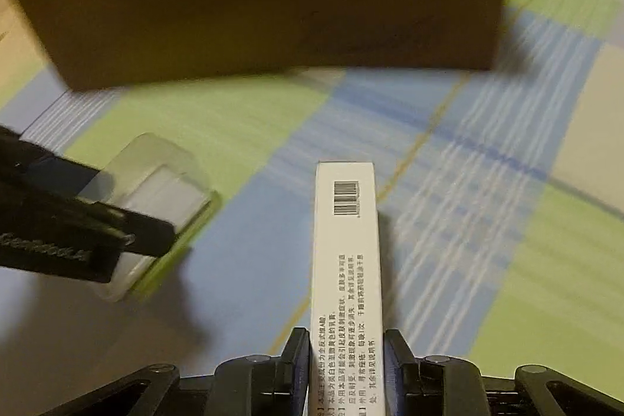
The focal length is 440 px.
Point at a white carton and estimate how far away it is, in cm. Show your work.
Pixel: (345, 299)
Edges: (310, 311), (382, 311)
Size in pixels = 382 - 310 = 72 px
True size: about 2.3 cm
Distance = focal length * true size / size in pixels = 440 * 2.3 / 72 = 14.1 cm
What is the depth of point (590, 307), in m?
0.19
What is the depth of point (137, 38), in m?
0.26
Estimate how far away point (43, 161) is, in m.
0.19
